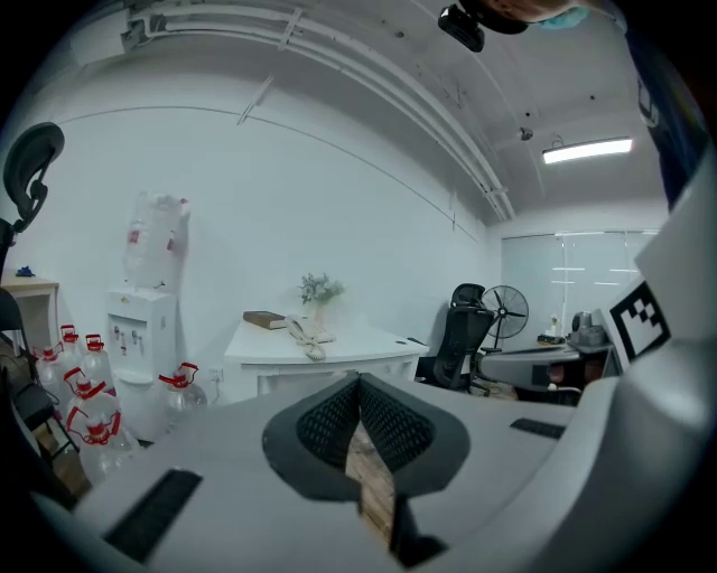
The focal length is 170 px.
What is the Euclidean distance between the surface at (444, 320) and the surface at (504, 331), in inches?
approximately 46.1 inches

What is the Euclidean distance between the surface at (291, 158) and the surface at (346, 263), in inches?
approximately 35.5 inches

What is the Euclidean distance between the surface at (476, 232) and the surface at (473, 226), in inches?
approximately 5.8 inches

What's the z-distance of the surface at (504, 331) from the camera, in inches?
approximately 79.5 inches

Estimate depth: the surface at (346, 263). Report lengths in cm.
approximately 125.8 centimeters

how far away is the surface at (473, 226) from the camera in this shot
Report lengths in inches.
approximately 94.4 inches

